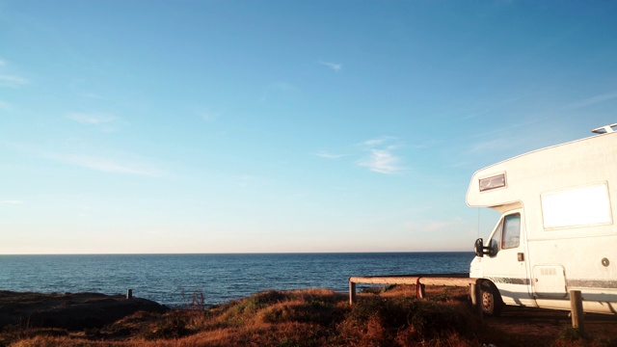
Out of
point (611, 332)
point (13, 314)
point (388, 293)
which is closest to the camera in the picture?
point (611, 332)

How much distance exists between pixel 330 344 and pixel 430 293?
9.76m

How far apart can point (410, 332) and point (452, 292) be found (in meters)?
9.40

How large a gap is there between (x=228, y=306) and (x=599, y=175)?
54.5ft

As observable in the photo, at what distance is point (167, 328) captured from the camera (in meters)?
12.2

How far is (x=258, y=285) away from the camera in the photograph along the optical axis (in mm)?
51219

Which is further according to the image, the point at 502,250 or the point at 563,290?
the point at 502,250

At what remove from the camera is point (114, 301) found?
2955 cm

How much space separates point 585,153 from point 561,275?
252cm

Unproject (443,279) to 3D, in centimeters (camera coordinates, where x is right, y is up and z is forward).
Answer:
(322, -251, 1070)

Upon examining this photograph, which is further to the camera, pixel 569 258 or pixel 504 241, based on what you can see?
pixel 504 241

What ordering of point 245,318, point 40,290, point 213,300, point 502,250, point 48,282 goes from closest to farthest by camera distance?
point 502,250 → point 245,318 → point 213,300 → point 40,290 → point 48,282

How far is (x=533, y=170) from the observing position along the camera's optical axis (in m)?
10.0

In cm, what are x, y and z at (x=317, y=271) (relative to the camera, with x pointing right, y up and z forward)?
(162, -1727, 7950)

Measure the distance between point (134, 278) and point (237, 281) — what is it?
21368 mm

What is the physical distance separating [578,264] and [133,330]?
55.3 feet

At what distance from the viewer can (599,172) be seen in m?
8.59

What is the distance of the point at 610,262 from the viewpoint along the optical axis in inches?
327

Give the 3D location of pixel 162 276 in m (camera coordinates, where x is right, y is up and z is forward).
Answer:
(-24.14, -16.97, 74.44)

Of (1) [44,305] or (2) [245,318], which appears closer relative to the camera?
(2) [245,318]

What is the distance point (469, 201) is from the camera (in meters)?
12.0

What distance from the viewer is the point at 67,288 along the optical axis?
53750 mm

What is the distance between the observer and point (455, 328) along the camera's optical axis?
345 inches
